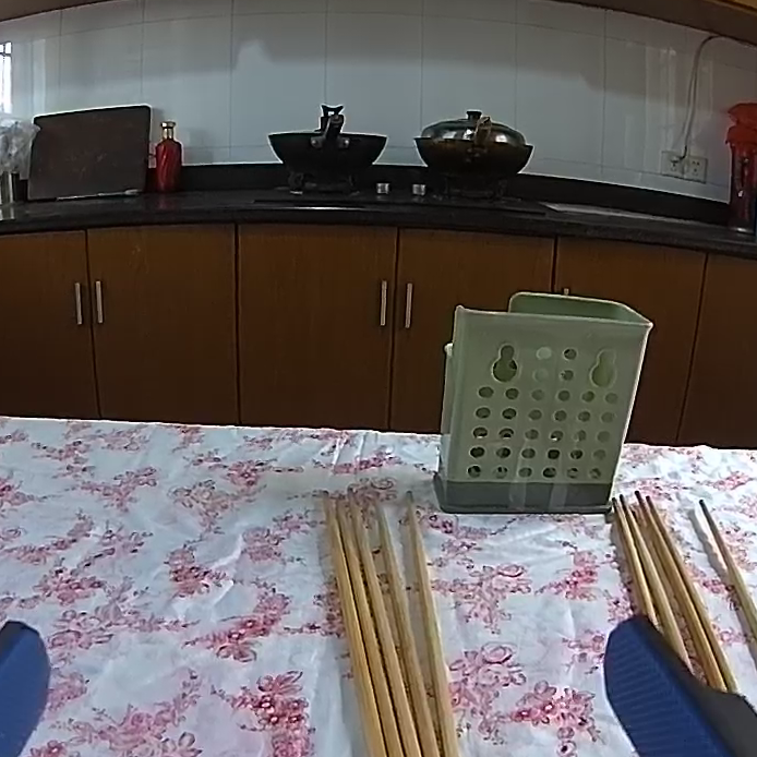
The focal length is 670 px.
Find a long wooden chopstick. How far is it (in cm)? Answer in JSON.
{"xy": [391, 560], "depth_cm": 39.0}
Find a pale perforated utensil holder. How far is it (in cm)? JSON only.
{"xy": [537, 377], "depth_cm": 41.6}
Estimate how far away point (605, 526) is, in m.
0.439
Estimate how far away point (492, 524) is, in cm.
44.3
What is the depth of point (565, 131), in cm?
186.2
